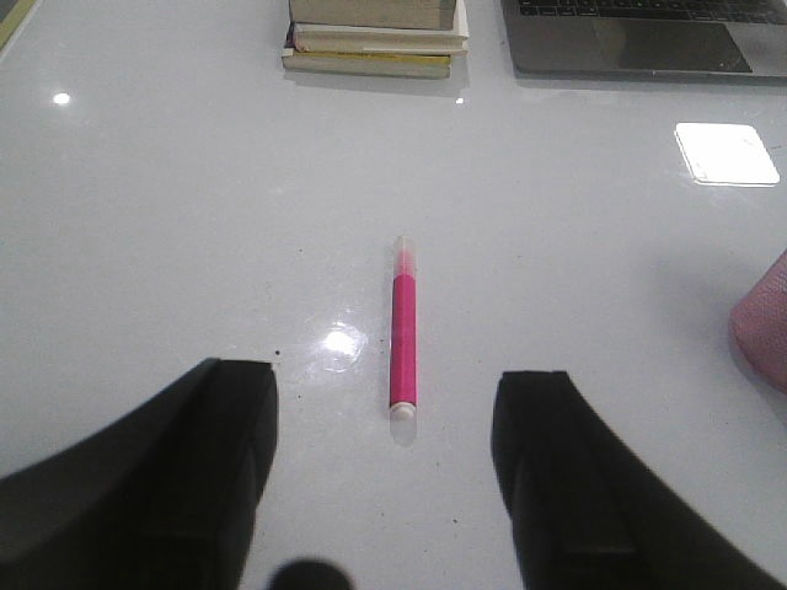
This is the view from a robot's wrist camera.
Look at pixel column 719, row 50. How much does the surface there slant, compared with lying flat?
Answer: About 1°
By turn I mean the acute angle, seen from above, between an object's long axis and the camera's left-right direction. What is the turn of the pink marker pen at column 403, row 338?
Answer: About 89°
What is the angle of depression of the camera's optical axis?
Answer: About 54°
